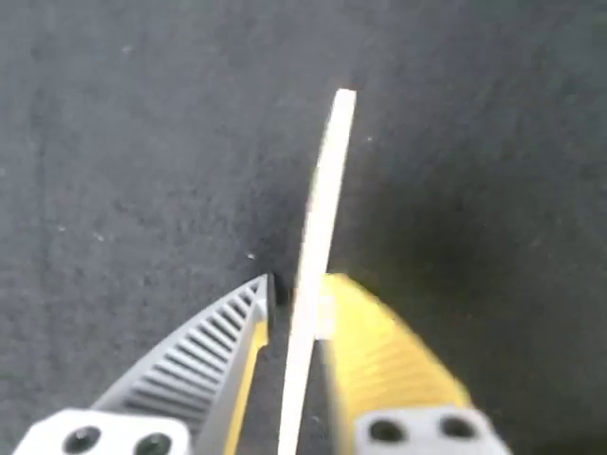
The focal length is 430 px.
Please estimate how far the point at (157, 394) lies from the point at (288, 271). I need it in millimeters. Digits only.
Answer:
65
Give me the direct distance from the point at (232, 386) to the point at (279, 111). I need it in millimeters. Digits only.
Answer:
75
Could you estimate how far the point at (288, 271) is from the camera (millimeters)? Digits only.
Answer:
143
